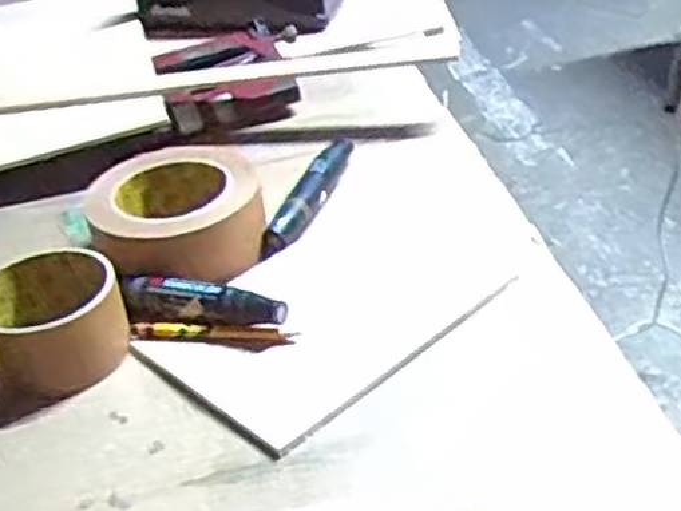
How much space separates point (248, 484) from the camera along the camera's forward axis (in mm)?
488

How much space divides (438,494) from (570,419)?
8.1cm

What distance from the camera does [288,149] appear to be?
30.68 inches

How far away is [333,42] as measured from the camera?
919 millimetres

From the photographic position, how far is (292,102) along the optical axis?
816 millimetres

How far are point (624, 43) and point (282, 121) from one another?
2139 mm

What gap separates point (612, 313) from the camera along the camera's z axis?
1744 mm

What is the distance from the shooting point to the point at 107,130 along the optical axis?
81.2cm

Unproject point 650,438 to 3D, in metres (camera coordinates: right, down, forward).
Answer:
(0.148, 0.087, 0.452)

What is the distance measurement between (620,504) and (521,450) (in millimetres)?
55

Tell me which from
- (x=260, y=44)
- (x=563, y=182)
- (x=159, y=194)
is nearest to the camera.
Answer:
(x=159, y=194)

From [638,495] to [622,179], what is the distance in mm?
1749

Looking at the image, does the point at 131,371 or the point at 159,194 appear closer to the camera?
the point at 131,371

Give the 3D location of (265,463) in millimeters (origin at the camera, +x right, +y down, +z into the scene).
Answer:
(-38, 107, 497)

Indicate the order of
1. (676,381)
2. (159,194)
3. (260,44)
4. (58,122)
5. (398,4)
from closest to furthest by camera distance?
(159,194)
(58,122)
(260,44)
(398,4)
(676,381)

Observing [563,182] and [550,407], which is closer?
[550,407]

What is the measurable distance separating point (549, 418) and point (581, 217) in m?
1.564

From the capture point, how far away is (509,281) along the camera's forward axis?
1.912ft

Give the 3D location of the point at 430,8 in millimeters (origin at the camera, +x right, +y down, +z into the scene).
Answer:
(92, -252, 979)

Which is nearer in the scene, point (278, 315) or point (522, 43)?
point (278, 315)

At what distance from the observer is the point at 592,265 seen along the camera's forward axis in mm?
1839

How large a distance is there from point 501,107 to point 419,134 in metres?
1.745

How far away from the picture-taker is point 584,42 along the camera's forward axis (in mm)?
2773
